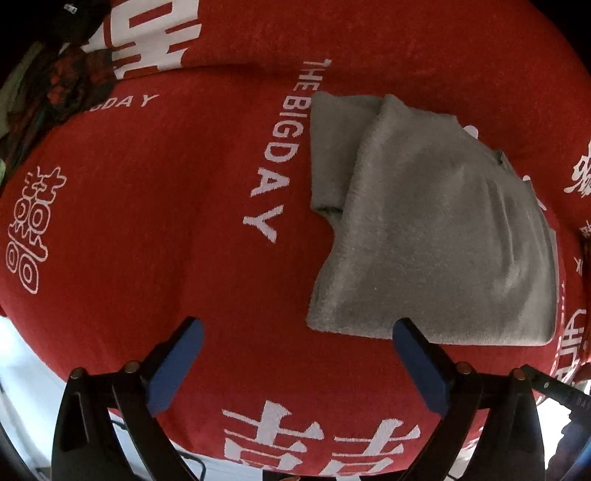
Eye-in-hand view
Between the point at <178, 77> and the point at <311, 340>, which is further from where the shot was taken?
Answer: the point at <178, 77>
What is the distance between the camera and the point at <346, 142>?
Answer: 18.2 cm
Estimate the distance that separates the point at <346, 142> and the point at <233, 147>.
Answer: 11.3 cm
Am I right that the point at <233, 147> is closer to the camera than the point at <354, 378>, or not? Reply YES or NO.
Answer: NO
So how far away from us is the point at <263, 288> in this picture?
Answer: 17.1 cm
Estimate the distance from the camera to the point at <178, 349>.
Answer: 8.2 cm
